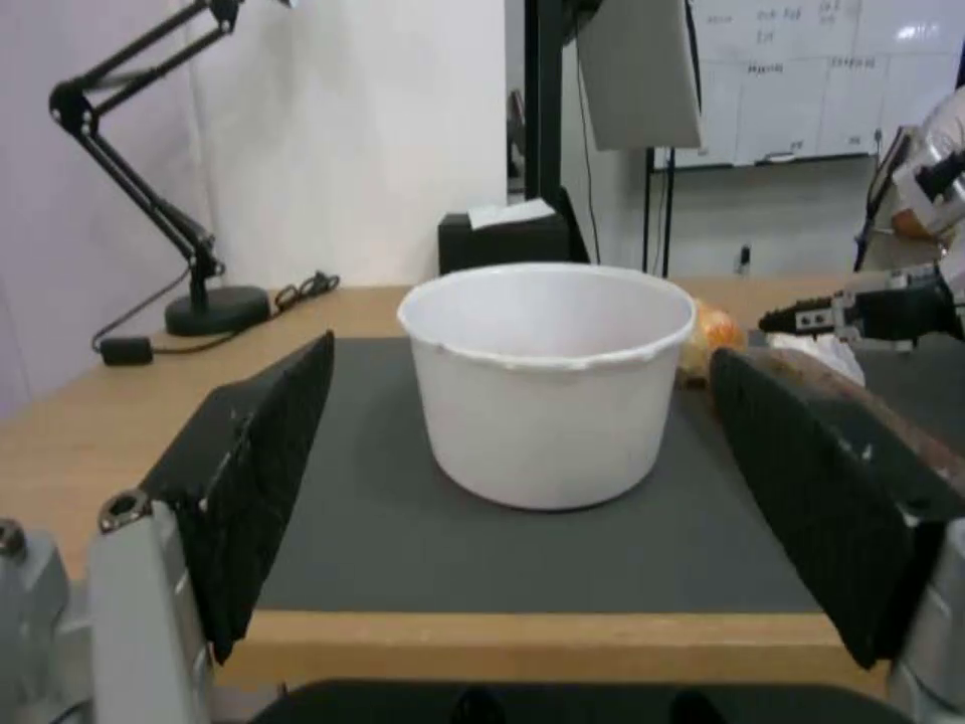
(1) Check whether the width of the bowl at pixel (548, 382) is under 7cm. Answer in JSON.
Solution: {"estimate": false}
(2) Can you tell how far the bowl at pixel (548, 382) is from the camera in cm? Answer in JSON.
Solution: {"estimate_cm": 28.9}
